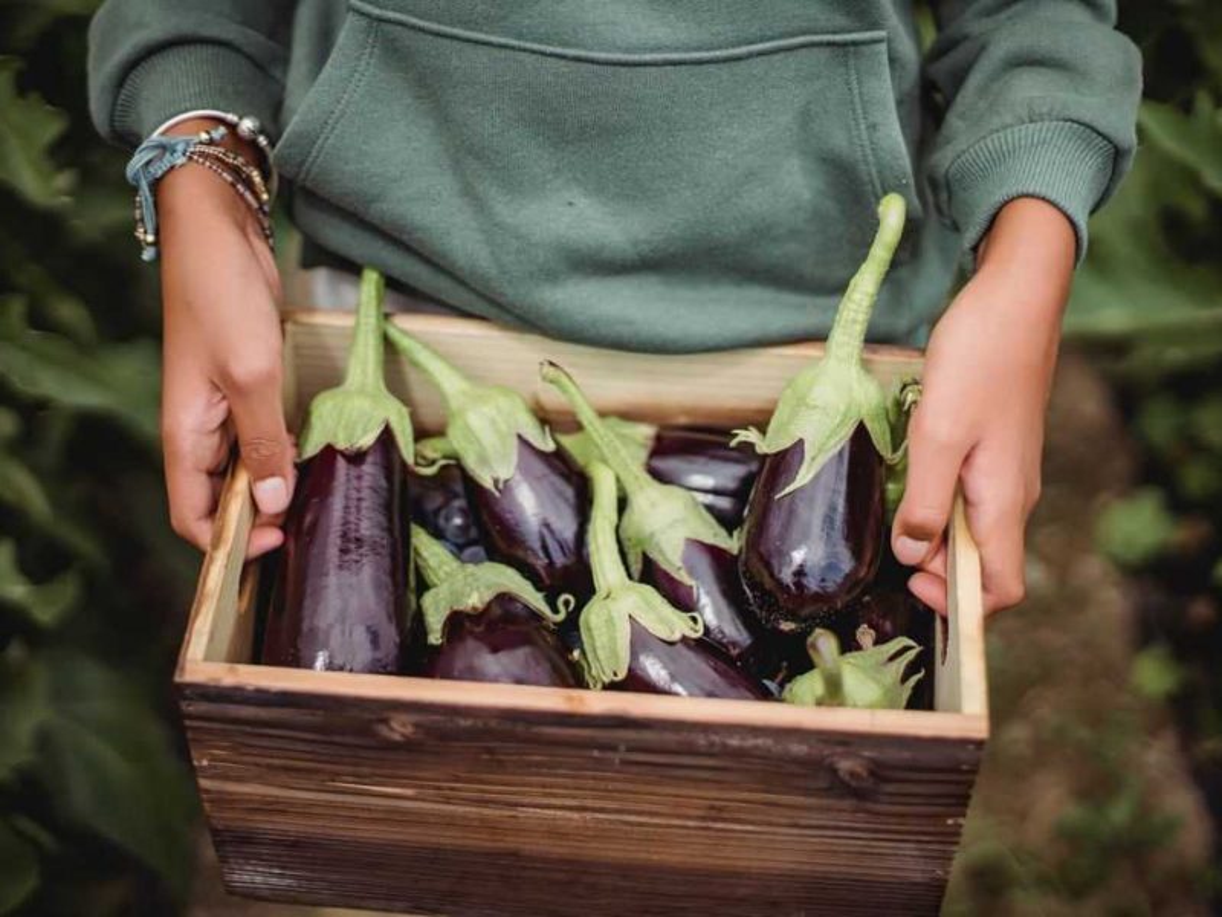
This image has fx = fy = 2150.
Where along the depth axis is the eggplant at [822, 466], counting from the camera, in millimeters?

roughly 970 millimeters

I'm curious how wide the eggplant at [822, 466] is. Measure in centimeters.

roughly 6.9 centimeters

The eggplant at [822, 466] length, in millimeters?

roughly 201 millimeters

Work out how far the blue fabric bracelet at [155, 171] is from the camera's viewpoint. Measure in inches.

roughly 41.3 inches

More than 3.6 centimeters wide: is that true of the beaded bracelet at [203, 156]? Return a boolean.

true

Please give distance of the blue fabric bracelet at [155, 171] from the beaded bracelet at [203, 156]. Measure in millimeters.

roughly 25 millimeters

